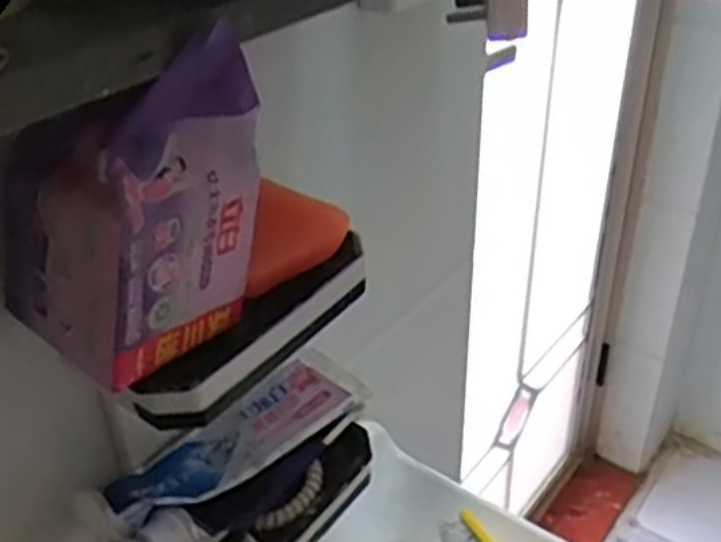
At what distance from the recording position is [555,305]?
1.618 metres

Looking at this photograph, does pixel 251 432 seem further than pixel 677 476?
No

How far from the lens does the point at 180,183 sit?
29.5cm

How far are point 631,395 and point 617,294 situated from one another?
24.6cm

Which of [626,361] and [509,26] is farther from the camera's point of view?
[626,361]

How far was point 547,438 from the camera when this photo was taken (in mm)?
1770

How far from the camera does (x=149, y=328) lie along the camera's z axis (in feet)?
1.016

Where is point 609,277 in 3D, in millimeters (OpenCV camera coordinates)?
(460, 11, 1598)

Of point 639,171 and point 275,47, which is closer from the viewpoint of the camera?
point 275,47

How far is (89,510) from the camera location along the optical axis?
404mm

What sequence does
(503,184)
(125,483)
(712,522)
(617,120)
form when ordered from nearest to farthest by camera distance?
(125,483), (503,184), (617,120), (712,522)

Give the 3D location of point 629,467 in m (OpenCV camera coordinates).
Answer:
(0.575, 0.420, 1.853)

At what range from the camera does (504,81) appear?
1.101m

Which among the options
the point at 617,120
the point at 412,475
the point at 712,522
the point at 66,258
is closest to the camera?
the point at 66,258

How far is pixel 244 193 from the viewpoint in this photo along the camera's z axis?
1.051ft

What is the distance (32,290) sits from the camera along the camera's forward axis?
32.3 centimetres

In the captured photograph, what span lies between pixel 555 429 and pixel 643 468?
0.257 meters

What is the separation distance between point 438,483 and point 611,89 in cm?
95.2

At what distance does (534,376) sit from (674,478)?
423 millimetres

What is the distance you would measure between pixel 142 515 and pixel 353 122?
0.268 metres

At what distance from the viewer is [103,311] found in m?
0.297

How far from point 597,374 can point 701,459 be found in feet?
1.150

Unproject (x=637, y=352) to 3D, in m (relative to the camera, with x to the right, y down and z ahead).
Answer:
(0.548, 0.161, 1.712)
